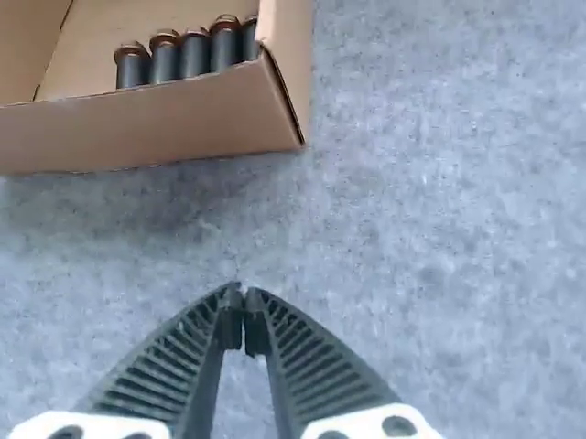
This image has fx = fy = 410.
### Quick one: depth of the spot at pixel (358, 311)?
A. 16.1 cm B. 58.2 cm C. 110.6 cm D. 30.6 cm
A.

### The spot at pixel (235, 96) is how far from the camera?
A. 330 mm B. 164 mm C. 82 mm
B.

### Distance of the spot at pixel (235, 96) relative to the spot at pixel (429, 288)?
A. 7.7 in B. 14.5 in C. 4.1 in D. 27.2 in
C.

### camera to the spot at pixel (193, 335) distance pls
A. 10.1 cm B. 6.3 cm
A.

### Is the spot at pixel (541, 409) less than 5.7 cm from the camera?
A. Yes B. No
B.

